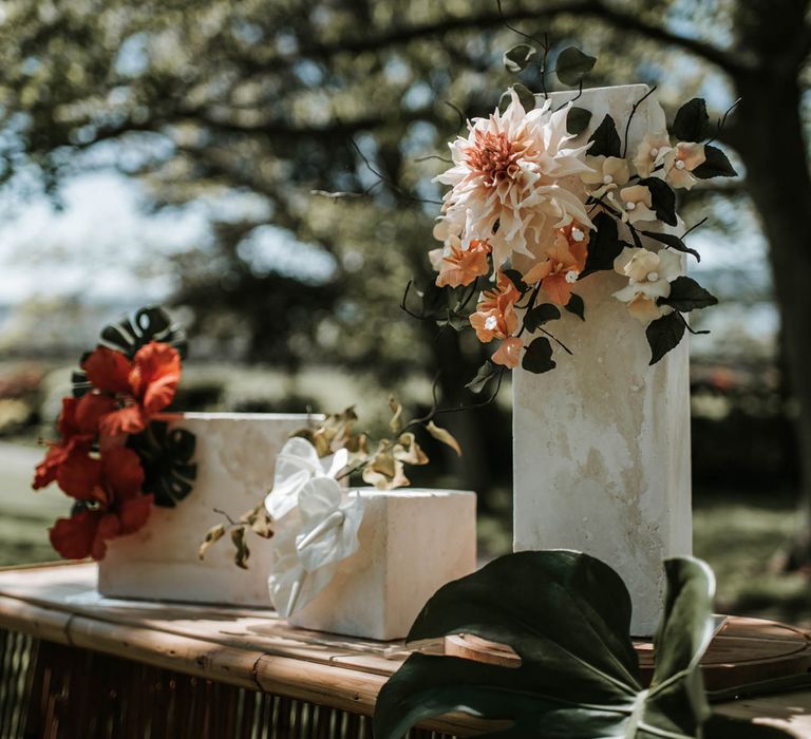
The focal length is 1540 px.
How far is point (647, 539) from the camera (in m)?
1.044
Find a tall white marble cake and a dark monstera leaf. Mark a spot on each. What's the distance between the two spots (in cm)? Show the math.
Tall white marble cake: at (609, 422), depth ~ 105.6 cm
Dark monstera leaf: at (558, 651), depth ~ 92.1 cm
Difference in the image plane ~ 14.1 cm
Depth difference = 105.6 - 92.1 = 13.5 cm
Distance = sqrt(difference in the image plane**2 + depth difference**2) = sqrt(14.1**2 + 13.5**2) = 19.5 cm
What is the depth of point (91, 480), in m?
1.248
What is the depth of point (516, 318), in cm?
104.0
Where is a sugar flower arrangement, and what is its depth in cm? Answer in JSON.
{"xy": [565, 219], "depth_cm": 101.1}
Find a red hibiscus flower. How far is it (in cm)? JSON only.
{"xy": [100, 501], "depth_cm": 125.4}
